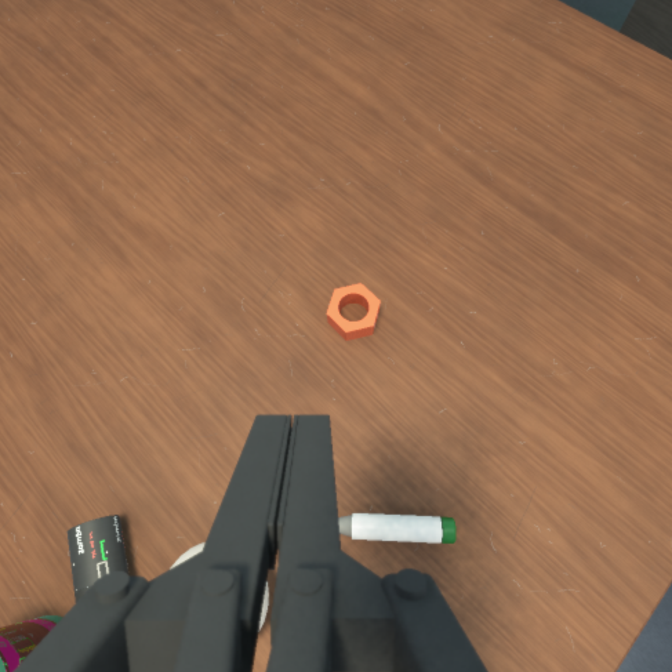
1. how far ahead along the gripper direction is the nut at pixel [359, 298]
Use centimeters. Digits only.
29.1
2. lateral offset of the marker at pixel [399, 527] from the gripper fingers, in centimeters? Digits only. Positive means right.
5.6
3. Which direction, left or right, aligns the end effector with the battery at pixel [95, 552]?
left
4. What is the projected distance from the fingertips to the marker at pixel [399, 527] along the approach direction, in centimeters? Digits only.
18.2
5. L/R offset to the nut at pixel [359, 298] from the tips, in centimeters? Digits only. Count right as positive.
3.3
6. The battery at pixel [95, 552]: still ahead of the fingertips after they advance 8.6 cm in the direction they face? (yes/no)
Yes
